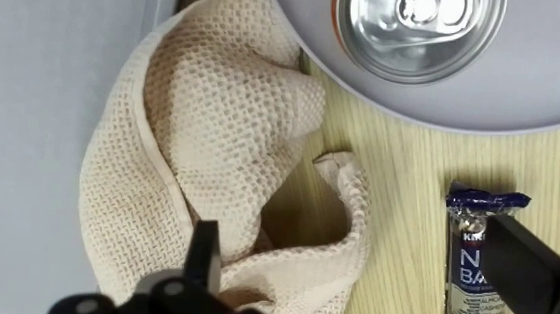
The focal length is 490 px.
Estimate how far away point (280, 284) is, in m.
0.324
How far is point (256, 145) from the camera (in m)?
0.250
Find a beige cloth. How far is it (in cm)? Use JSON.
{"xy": [214, 109], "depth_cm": 25.2}
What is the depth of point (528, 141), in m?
0.284
